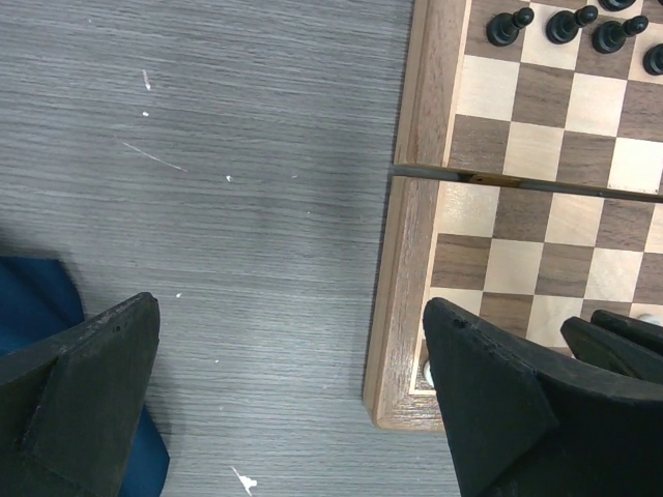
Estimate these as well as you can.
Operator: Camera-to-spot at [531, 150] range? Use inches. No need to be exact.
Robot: The camera is 10in from the spot at [531, 150].
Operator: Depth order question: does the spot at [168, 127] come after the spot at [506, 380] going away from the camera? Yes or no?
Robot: yes
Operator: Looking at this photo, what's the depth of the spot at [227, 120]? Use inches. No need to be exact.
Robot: It's 10in away.
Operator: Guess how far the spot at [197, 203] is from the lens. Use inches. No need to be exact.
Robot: It's 10in away.
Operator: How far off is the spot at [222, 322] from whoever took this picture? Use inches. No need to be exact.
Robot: 10in or so.
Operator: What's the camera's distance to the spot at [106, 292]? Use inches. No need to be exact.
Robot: 10in from the camera.
